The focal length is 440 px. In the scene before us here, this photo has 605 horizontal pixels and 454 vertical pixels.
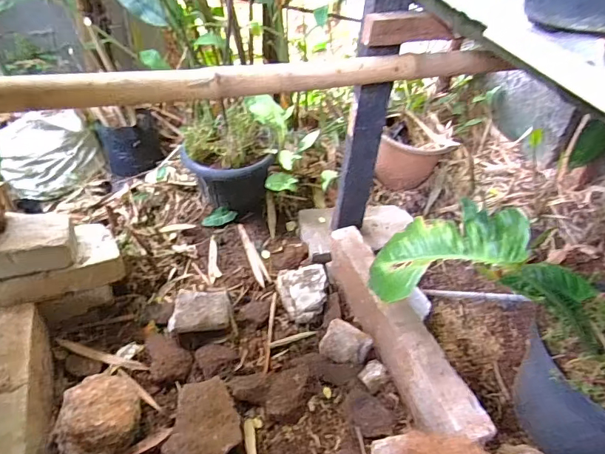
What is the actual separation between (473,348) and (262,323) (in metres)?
0.561

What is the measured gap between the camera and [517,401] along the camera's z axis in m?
1.026

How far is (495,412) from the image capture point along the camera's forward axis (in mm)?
1018

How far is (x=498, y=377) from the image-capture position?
1.097m

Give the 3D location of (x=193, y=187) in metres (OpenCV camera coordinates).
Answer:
(-0.354, -0.128, 1.421)

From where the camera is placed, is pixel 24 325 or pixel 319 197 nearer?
pixel 24 325

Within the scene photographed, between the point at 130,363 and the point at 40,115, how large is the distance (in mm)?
832

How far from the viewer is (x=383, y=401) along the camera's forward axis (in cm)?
97.6

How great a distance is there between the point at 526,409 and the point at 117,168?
133.2 centimetres

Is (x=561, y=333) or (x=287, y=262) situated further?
(x=287, y=262)

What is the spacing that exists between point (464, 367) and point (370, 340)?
0.270 metres

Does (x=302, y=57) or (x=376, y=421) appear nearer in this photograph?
(x=376, y=421)

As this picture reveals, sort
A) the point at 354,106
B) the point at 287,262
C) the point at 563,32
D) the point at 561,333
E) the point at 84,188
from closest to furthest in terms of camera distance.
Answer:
the point at 563,32, the point at 561,333, the point at 354,106, the point at 287,262, the point at 84,188

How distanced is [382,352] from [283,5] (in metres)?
1.179

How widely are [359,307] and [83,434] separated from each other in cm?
64.7

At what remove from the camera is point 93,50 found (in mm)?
1360

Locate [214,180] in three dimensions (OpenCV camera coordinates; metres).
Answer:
(-0.247, -0.133, 1.238)

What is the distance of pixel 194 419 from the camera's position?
2.904ft

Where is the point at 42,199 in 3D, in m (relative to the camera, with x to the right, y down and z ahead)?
(-0.812, -0.087, 1.370)

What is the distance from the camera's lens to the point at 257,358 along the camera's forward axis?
1040 millimetres

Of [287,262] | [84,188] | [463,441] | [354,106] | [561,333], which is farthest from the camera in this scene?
[84,188]

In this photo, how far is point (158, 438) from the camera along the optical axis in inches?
34.49

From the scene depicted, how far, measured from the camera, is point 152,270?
1.171m
